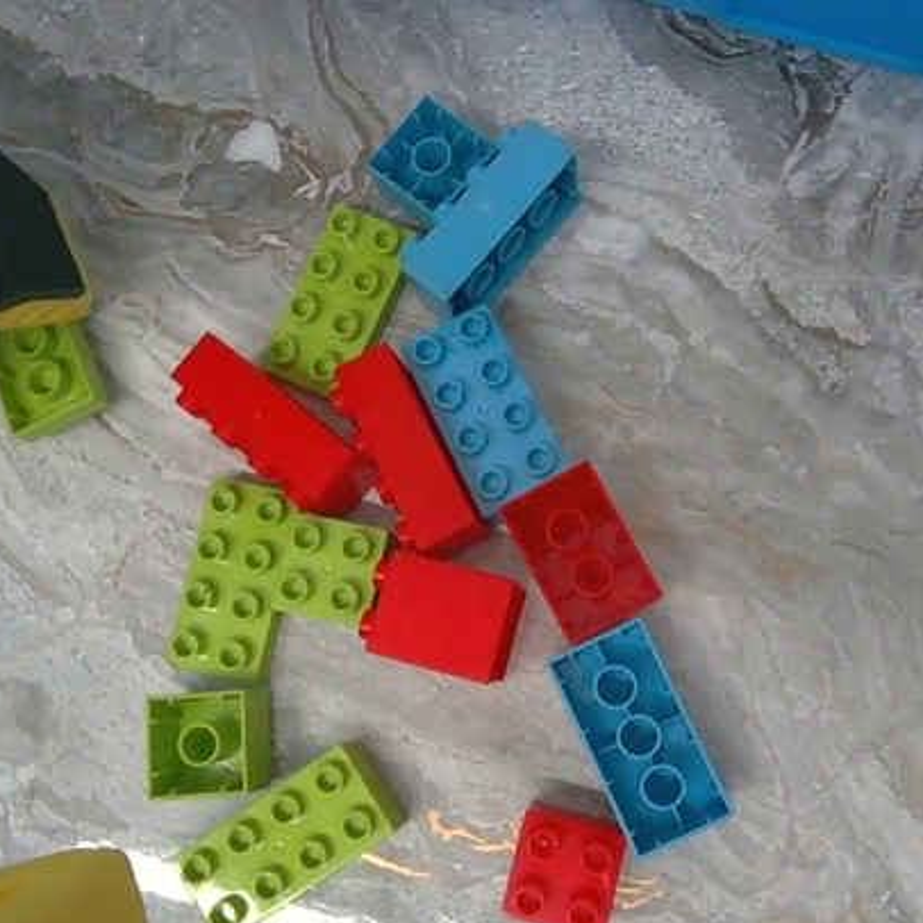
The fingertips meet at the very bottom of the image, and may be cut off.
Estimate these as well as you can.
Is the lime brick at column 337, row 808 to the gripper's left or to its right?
left
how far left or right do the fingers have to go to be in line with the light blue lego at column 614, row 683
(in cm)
1.5 right
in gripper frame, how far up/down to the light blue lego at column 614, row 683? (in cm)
8.0 down
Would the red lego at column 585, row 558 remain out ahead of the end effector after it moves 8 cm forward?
yes
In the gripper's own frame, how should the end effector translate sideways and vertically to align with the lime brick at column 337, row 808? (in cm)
6.9 left, then 11.4 down
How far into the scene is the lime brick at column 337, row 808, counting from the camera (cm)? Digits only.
26.7
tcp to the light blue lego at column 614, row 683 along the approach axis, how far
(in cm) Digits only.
15.7
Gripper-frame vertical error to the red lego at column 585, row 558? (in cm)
4.6 down
